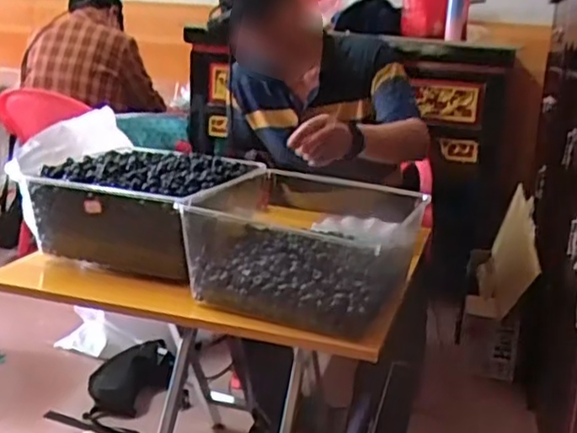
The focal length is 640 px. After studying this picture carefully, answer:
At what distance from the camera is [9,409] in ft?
5.855

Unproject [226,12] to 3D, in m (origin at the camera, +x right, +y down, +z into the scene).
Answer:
(-0.145, -0.479, 1.516)

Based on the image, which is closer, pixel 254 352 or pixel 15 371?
pixel 254 352

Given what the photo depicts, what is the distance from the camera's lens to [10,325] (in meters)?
1.925

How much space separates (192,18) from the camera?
8.847 ft

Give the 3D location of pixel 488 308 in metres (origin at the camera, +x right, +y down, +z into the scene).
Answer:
(0.546, 0.252, 1.721)

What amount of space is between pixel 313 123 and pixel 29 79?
145.6cm

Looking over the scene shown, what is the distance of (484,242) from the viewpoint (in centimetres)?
208.8

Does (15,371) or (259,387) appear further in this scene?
(15,371)

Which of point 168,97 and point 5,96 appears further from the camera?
point 168,97

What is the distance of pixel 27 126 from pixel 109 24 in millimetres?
438

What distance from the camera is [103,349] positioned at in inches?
70.48

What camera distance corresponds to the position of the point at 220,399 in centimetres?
149.2

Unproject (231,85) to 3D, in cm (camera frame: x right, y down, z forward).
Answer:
(-14.2, -32.6, 161.3)

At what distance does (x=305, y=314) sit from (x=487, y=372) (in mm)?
938

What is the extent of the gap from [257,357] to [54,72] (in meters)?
1.270

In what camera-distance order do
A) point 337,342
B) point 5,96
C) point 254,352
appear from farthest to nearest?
1. point 5,96
2. point 254,352
3. point 337,342

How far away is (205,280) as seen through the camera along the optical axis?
90.2cm

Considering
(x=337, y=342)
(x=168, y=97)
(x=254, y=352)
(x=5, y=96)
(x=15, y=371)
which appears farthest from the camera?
(x=168, y=97)

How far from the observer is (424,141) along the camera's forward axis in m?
1.451

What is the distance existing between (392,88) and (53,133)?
833 millimetres

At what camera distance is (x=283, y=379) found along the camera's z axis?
146.0 centimetres

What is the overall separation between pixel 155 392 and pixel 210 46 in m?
0.973
